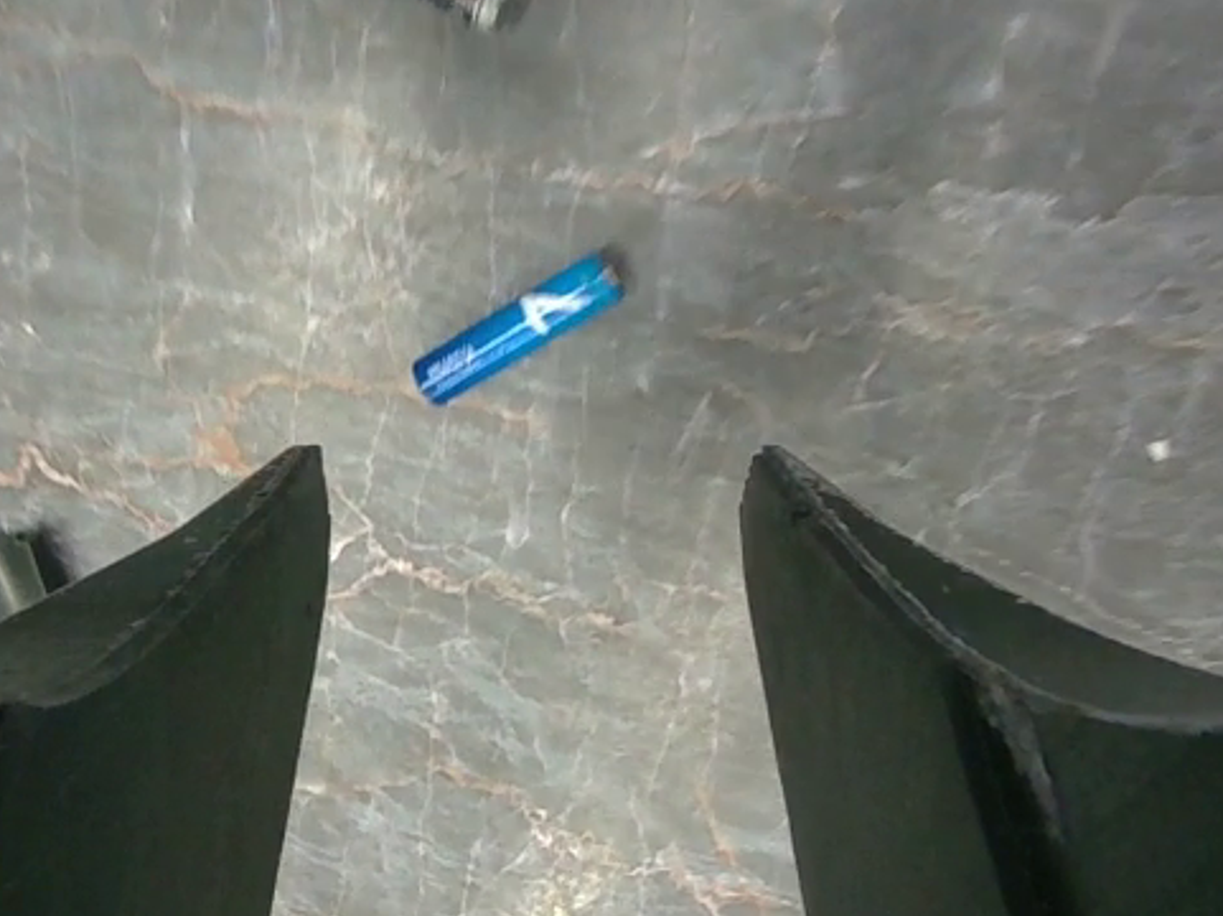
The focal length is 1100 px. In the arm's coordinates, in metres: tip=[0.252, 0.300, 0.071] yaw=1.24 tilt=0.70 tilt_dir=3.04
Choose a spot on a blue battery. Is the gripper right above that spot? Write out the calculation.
Blue battery: at (586, 288)
Spot straight below the gripper: (600, 364)
Error right in the image ≈ -0.001 m
Error up in the image ≈ 0.015 m
Image right, in the arm's axes = (cos(yaw), sin(yaw)) = (cos(1.24), sin(1.24)) = (0.325, 0.946)
Image up, in the arm's axes = (-sin(yaw), cos(yaw)) = (-0.946, 0.325)
Move = error right × image right + error up × image up = -0.001 × (0.325, 0.946) + 0.015 × (-0.946, 0.325) = (-0.015, 0.004) m
Target = tip + move = (0.252, 0.300) + (-0.015, 0.004) = (0.237, 0.304) m
Distance to move = √((-0.015)² + 0.004²) = 0.016 m
Lined up (within 0.02 m)? 0.016 < 0.02, so yes
